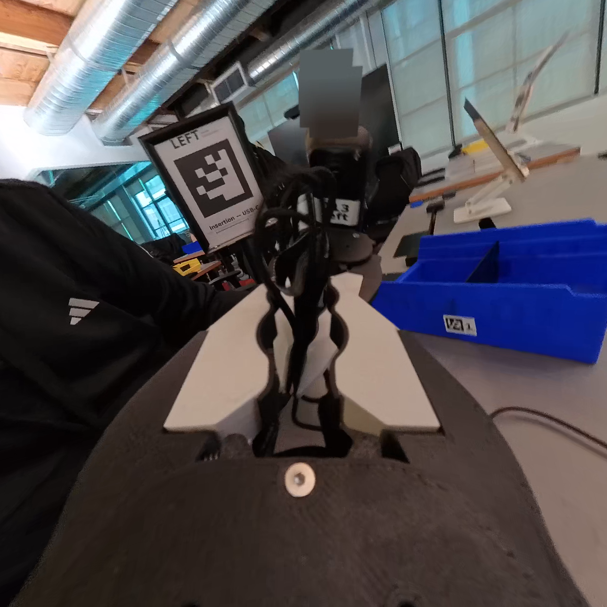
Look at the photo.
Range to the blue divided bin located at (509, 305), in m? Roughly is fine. about 0.30 m
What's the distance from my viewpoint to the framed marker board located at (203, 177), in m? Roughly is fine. about 0.68 m
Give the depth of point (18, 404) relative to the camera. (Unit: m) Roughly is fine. about 0.22 m
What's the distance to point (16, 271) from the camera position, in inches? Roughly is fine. about 10 in
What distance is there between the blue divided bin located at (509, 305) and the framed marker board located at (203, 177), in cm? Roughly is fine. about 72 cm
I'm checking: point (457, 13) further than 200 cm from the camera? yes
